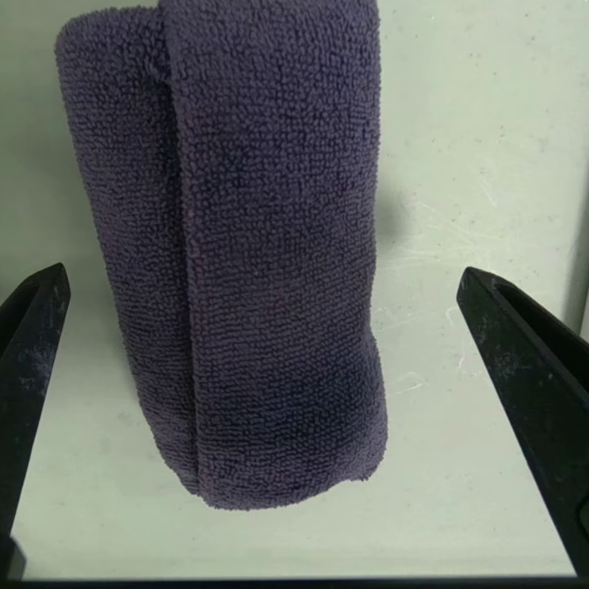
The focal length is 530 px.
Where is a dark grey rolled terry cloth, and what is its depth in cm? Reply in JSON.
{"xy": [245, 245], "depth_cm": 10.2}
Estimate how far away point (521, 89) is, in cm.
13.9
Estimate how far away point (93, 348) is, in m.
0.153
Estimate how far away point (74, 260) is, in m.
0.145
